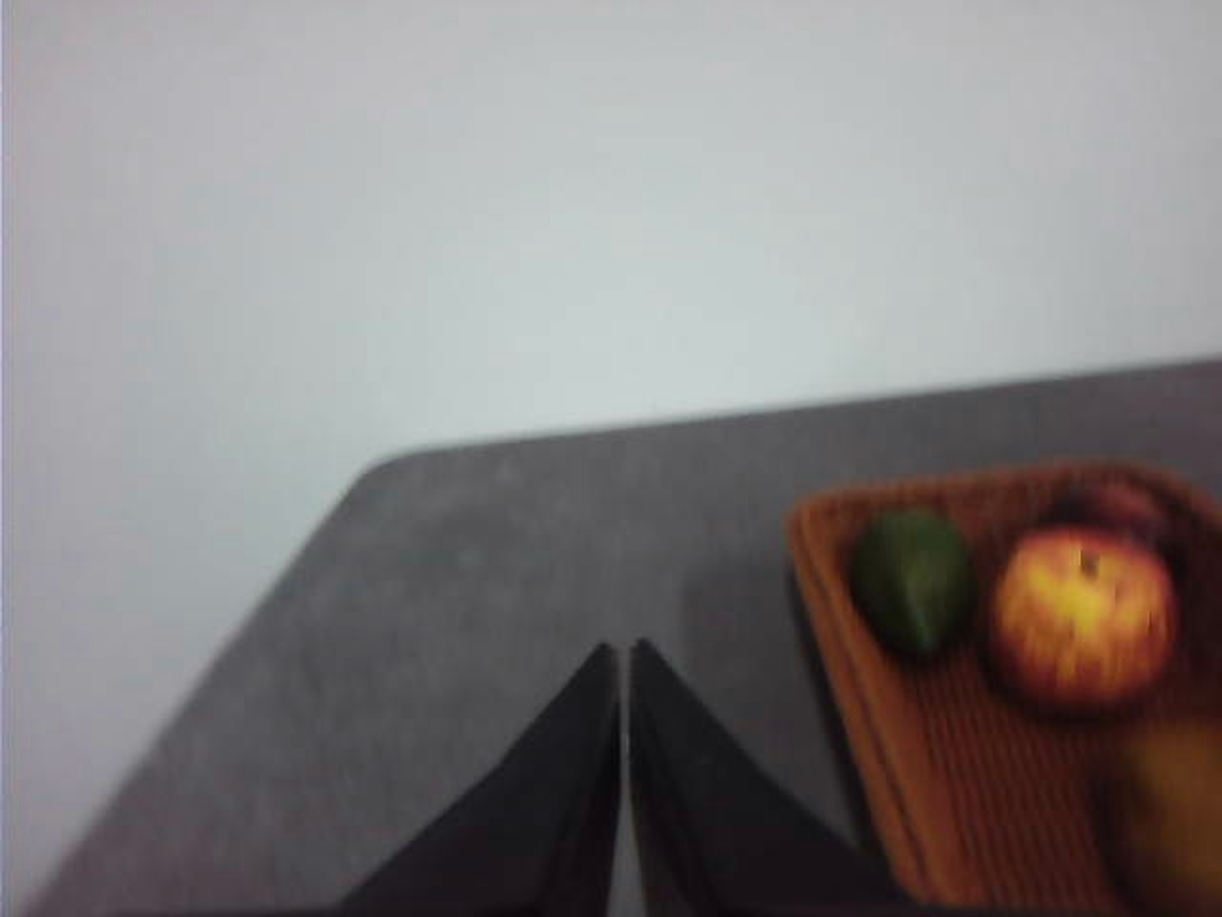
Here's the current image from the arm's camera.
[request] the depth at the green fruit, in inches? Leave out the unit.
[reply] 15.2
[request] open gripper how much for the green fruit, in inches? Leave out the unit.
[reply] 2.1
